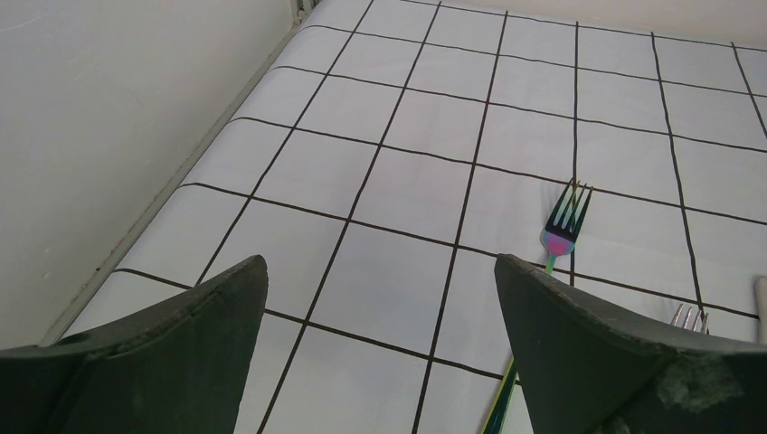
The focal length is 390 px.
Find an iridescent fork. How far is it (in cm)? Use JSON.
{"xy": [568, 214], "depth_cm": 29.3}
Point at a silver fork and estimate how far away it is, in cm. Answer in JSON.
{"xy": [701, 316], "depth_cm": 24.9}
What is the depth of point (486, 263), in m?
0.273
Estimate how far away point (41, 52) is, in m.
0.246
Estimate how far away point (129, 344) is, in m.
0.071
